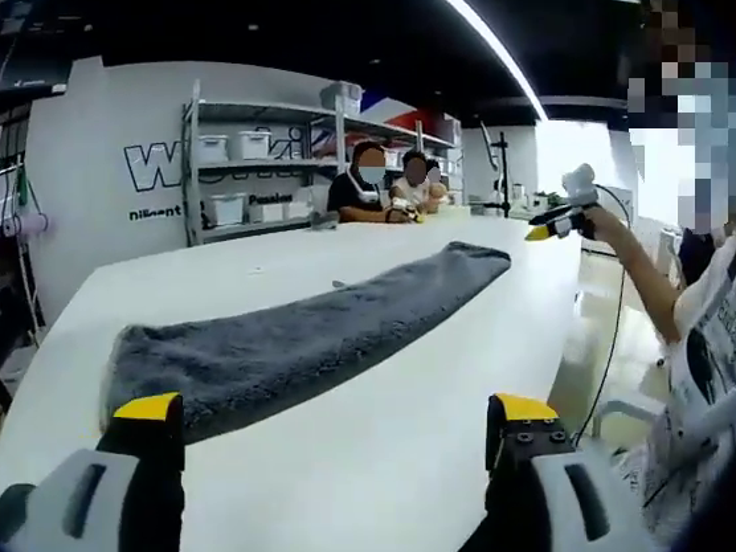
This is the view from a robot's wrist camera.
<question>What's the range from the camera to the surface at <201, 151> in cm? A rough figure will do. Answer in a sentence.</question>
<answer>Relative to the camera, the surface at <201, 151> sits at a depth of 178 cm.</answer>
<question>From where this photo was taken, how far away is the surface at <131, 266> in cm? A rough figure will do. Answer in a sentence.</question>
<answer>The camera's distance to the surface at <131, 266> comes out to 68 cm.</answer>
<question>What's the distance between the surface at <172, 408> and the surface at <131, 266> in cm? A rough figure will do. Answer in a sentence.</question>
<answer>The distance from the surface at <172, 408> to the surface at <131, 266> is 92 cm.</answer>
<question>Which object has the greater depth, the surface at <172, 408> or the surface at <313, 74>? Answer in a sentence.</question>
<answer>Between the surface at <172, 408> and the surface at <313, 74>, the one lying at greater depth is the surface at <313, 74>.</answer>
